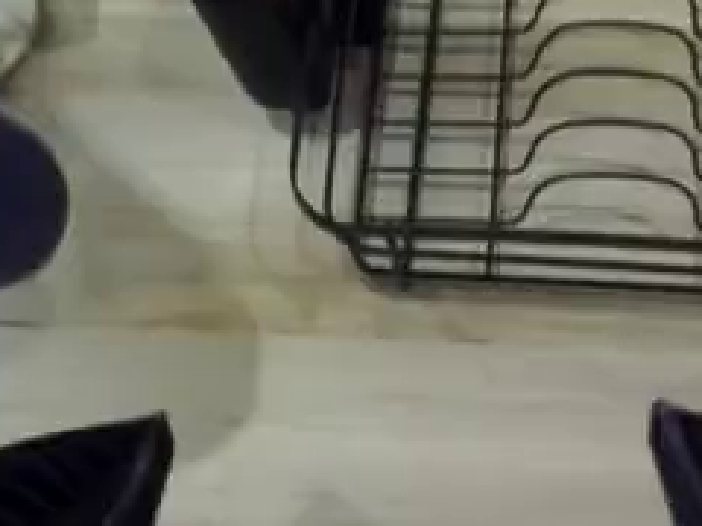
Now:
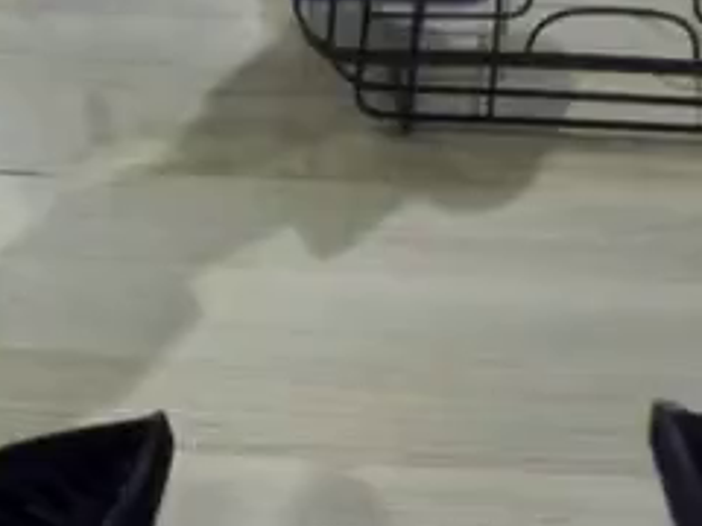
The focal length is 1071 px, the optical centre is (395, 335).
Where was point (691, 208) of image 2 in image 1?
[693, 370]
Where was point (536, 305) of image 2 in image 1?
[536, 469]
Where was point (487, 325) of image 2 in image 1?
[485, 490]
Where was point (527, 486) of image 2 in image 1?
out of view
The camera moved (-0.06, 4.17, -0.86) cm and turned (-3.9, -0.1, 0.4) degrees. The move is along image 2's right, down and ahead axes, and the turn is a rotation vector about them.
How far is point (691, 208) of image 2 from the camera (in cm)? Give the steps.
Same point in image 1: (693, 370)
Lens distortion: small
Corrected for the turn = (693, 370) rotated by (3.9, 0.1, -0.4) degrees = (695, 295)
Parallax in y = 295 - 208 = 87 px
Pixels from centre = 295 - 335 = -40 px
Depth = (focal length * move down - pixels from centre * move ahead) / parallax = (1071 * 4.17 - (-40) * (-0.86)) / 87 = (4466.07 - 34.4) / 87 = 4431.67 / 87 = 50.9 cm
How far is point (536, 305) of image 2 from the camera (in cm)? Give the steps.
Same point in image 1: (536, 469)
Lens distortion: small
Corrected for the turn = (536, 469) rotated by (3.9, 0.1, -0.4) degrees = (538, 395)
Parallax in y = 395 - 305 = 90 px
Pixels from centre = 395 - 335 = 60 px
Depth = (focal length * move down - pixels from centre * move ahead) / parallax = (1071 * 4.17 - 60 * (-0.86)) / 90 = (4466.07 - (-51.6)) / 90 = 4517.67 / 90 = 50.2 cm
